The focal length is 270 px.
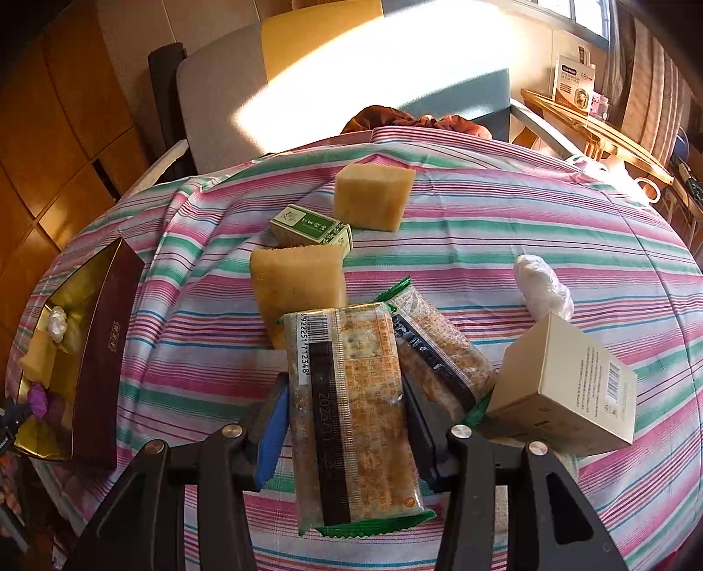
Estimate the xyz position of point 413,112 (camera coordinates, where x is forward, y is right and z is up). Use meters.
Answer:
(0.693, 0.190, 0.531)

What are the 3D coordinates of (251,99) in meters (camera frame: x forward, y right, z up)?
(0.695, -0.318, 0.622)

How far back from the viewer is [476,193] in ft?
0.95

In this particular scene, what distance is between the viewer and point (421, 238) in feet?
0.82

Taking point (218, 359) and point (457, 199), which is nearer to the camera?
point (218, 359)

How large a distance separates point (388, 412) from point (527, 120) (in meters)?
0.85

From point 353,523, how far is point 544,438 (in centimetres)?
11.6

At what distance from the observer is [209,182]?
1.221 ft

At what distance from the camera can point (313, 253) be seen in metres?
0.16

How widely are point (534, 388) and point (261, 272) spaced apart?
0.16 metres

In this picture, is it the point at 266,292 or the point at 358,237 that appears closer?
the point at 266,292

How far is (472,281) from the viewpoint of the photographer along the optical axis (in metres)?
0.21

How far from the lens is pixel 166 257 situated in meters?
0.27

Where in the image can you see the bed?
[352, 65]

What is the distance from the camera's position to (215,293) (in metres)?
0.23

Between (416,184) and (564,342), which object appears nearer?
(564,342)

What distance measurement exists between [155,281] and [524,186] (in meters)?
0.47

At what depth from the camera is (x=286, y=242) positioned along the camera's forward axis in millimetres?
247
